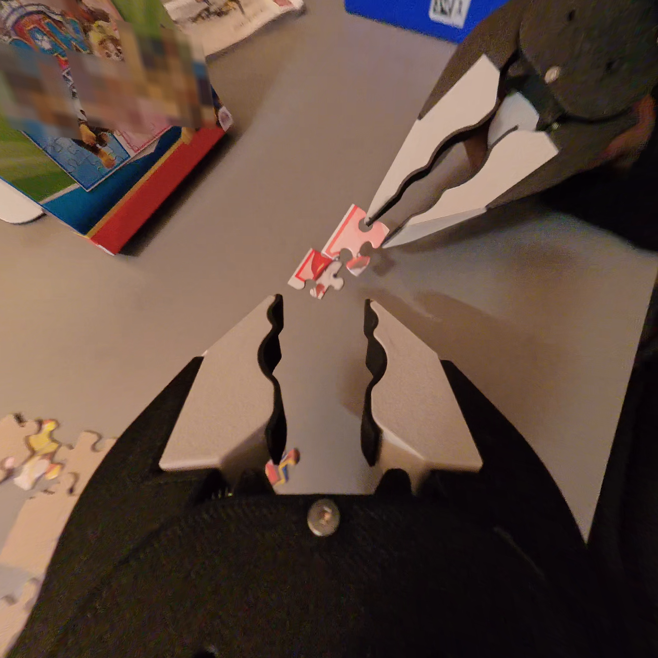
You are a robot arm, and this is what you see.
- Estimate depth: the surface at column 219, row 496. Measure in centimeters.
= 6.1
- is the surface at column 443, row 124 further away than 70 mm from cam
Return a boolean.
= True
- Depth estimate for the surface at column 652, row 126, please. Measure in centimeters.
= 17.2
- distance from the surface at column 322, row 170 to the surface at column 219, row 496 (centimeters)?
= 29.2
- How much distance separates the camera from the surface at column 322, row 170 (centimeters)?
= 27.7
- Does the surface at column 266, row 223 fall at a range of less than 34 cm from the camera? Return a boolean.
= True
